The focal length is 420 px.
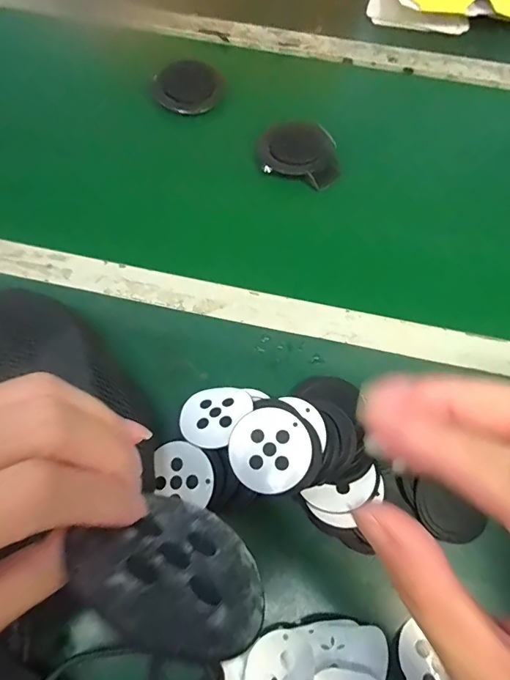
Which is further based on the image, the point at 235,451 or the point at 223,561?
the point at 235,451

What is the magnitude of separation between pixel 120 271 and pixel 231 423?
0.200 m

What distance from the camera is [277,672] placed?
27.9 centimetres

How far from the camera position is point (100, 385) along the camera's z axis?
0.347m

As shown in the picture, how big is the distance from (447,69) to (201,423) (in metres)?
0.583

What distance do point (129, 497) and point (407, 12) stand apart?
741 millimetres

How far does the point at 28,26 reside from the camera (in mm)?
740

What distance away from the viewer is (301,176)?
48.7 centimetres

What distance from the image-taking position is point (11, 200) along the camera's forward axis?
641mm

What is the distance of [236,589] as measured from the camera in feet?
0.420

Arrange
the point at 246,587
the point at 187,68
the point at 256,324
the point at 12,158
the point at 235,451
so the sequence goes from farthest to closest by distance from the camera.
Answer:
the point at 12,158
the point at 187,68
the point at 256,324
the point at 235,451
the point at 246,587

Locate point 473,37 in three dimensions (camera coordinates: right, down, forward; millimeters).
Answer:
(322, -445, 617)

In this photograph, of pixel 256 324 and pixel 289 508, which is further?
pixel 256 324

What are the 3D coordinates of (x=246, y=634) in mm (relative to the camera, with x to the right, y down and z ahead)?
(-2, 80, 114)

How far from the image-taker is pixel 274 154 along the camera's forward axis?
489 mm

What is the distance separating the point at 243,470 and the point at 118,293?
21.6cm

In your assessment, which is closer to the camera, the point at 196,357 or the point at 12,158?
the point at 196,357

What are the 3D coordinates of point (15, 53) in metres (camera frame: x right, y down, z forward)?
(-0.440, -0.525, 0.767)

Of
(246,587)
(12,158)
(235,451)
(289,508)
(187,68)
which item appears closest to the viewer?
(246,587)

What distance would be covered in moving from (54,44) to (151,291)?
67.7 centimetres

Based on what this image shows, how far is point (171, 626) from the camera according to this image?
0.336ft

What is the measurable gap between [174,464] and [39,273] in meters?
0.240

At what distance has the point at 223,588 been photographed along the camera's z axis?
0.411 ft
